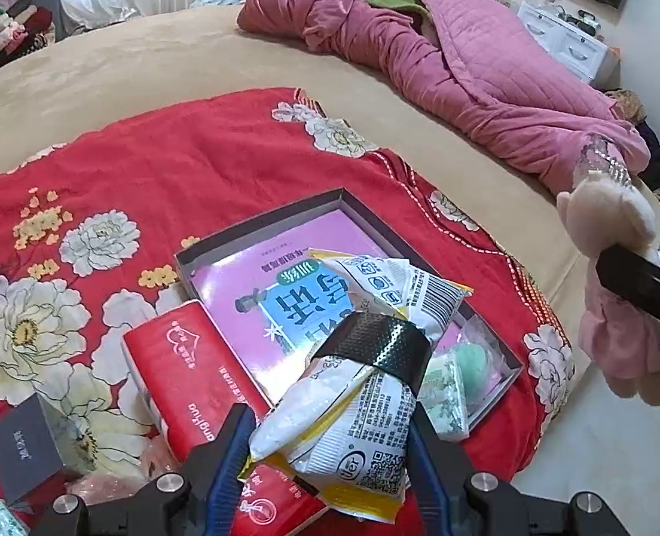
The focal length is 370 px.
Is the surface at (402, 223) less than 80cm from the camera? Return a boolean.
True
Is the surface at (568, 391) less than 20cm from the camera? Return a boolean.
False
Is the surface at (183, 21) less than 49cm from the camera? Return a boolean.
False
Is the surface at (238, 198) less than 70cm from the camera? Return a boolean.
True
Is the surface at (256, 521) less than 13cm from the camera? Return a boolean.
False
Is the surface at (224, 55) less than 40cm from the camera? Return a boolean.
False
